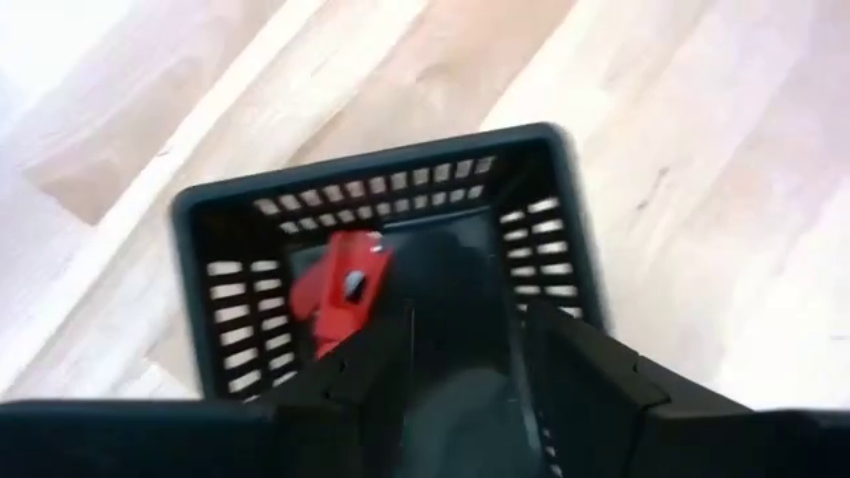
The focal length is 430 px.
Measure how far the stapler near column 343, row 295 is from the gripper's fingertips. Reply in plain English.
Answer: The stapler near column 343, row 295 sits 5.5 cm from the gripper's fingertips.
